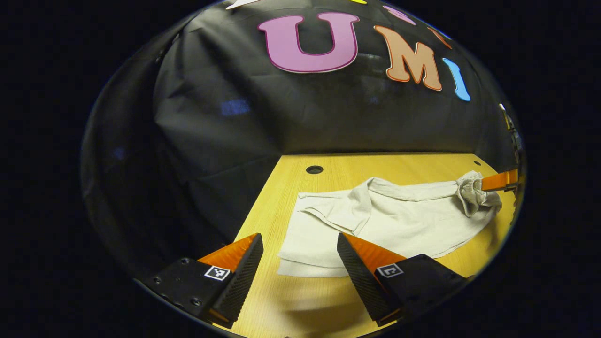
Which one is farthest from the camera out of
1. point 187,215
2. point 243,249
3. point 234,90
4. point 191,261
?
point 187,215

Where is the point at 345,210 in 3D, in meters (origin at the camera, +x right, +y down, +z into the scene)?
(0.090, 0.086, 0.280)

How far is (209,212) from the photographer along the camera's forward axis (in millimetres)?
595

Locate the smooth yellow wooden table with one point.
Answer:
[291, 300]

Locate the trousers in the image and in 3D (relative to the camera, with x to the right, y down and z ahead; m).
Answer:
[399,220], at (0.190, 0.105, 0.227)

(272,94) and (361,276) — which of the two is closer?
(361,276)

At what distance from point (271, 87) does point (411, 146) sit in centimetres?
59.2

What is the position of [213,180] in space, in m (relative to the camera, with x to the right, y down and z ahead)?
(-0.346, 0.038, 0.534)

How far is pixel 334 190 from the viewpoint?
370mm

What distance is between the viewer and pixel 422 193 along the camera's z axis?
278 mm

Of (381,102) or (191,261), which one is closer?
(191,261)

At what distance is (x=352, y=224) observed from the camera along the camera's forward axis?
246mm

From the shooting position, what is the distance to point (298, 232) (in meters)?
0.26

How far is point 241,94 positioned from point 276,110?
0.459 feet

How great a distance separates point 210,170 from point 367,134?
2.002ft

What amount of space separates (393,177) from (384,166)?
7.3cm

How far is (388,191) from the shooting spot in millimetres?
286

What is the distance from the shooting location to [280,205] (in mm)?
340

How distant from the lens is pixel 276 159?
1.897ft
